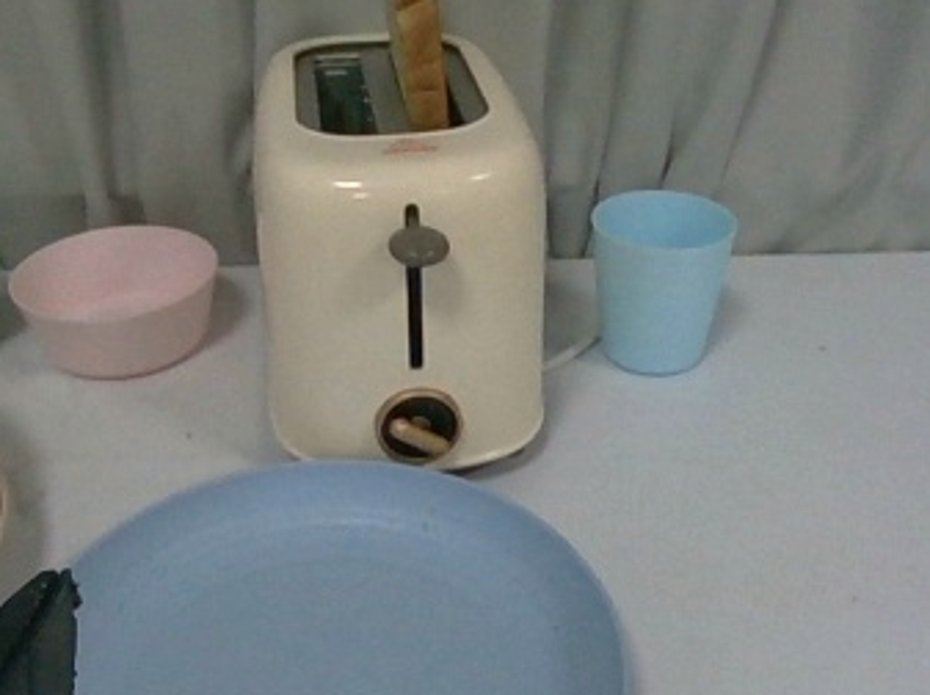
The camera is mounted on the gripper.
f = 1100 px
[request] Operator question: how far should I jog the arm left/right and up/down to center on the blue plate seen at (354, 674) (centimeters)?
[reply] 2.3 centimeters to the left; 25.6 centimeters down
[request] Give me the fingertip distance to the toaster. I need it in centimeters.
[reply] 35.3 centimeters
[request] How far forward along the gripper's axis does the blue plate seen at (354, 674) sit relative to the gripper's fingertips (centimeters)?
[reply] 22.3 centimeters
